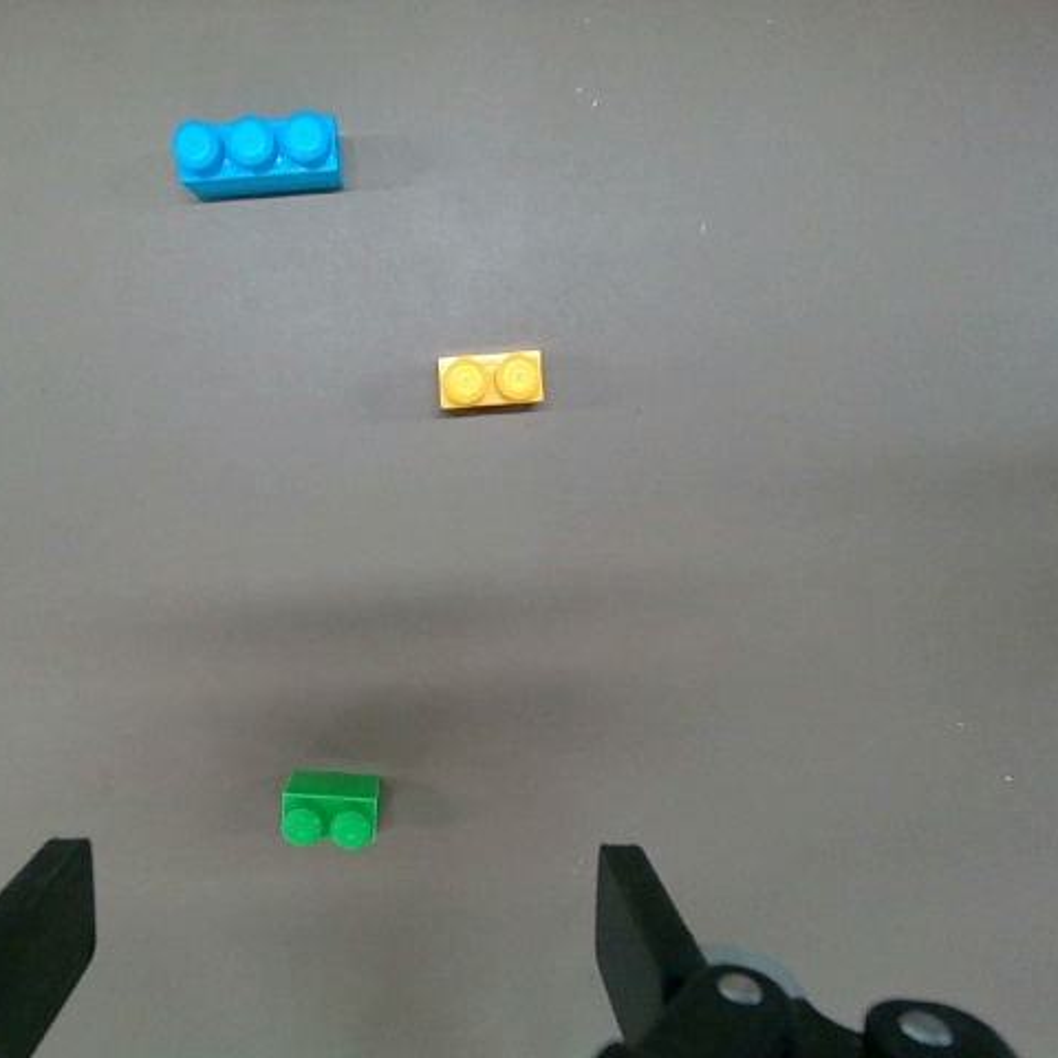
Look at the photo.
- How do the yellow block at (477, 380) and the blue three-stud brick at (252, 155) compare in size? Which is bigger?
- the blue three-stud brick
- The blue three-stud brick at (252, 155): how wide (mm)?
- 49 mm
- What's the range from the camera to the yellow block at (477, 380) (mm)?
- 514 mm
- What is the real-world size of the green two-stud brick at (325, 803) at its longest (mm)?
- 65 mm
- How much jaw opening does the green two-stud brick at (325, 803) require (mm)?
- 43 mm
